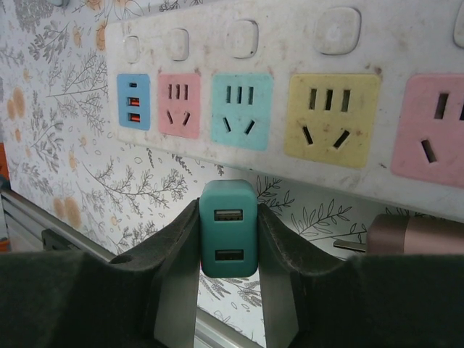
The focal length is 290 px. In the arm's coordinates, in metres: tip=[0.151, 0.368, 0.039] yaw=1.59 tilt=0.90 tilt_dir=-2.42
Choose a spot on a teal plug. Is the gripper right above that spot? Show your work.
Teal plug: at (228, 201)
Where the gripper would land: (261, 196)
Offset right in the image ≈ 0.014 m, ignoring height (the point only appears left of the landing spot because of the viewpoint)
Offset up in the image ≈ 0.013 m
Image right, in the arm's axes = (cos(yaw), sin(yaw)) = (cos(1.59), sin(1.59)) = (-0.019, 1.000)
Image up, in the arm's axes = (-sin(yaw), cos(yaw)) = (-1.000, -0.019)
Move = offset right × image right + offset up × image up = 0.014 × (-0.019, 1.000) + 0.013 × (-1.000, -0.019) = (-0.013, 0.014) m
Target = tip + move = (0.151, 0.368) + (-0.013, 0.014) = (0.138, 0.382) m
Length of the move = √((-0.013)² + 0.014²) = 0.019 m
Lined up (within 0.02 m)? 0.019 < 0.02, so yes
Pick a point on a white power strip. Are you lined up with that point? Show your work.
White power strip: at (254, 105)
Where the gripper would land: (261, 196)
Offset right in the image ≈ 0.015 m, ignoring height (the point only appears left of the landing spot because of the viewpoint)
Offset up in the image ≈ 0.054 m
Image right, in the arm's axes = (cos(yaw), sin(yaw)) = (cos(1.59), sin(1.59)) = (-0.019, 1.000)
Image up, in the arm's axes = (-sin(yaw), cos(yaw)) = (-1.000, -0.019)
Move = offset right × image right + offset up × image up = 0.015 × (-0.019, 1.000) + 0.054 × (-1.000, -0.019) = (-0.054, 0.014) m
Target = tip + move = (0.151, 0.368) + (-0.054, 0.014) = (0.097, 0.382) m
Length of the move = √((-0.054)² + 0.014²) = 0.056 m
Lined up (within 0.02 m)? 0.056 ≥ 0.02, so no
